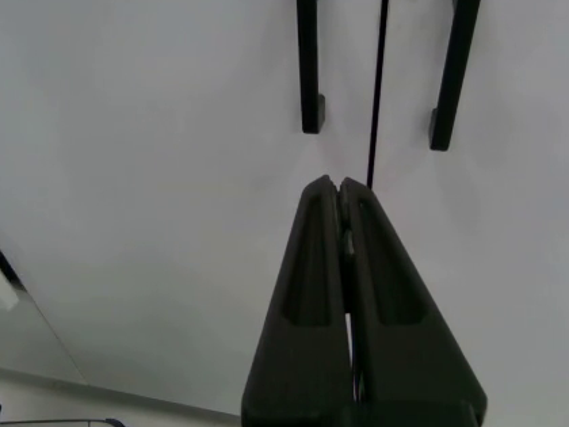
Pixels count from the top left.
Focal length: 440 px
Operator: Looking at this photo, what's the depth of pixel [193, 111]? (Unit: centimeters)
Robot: 28.5 centimeters
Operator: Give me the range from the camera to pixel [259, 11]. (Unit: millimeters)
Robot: 230 millimeters
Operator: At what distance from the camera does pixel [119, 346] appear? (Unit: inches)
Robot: 21.7 inches
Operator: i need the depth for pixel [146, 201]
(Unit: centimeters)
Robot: 35.6 centimeters
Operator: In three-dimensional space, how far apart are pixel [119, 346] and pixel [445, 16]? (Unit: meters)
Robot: 0.512 meters
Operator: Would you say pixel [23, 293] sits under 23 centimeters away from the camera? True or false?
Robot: False
